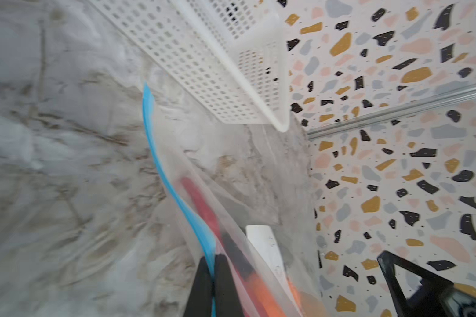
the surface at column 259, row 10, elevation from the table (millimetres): 81
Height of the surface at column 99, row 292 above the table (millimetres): 0
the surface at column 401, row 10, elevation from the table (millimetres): 299
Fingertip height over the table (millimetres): 136
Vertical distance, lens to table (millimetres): 206
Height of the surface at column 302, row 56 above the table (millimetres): 93
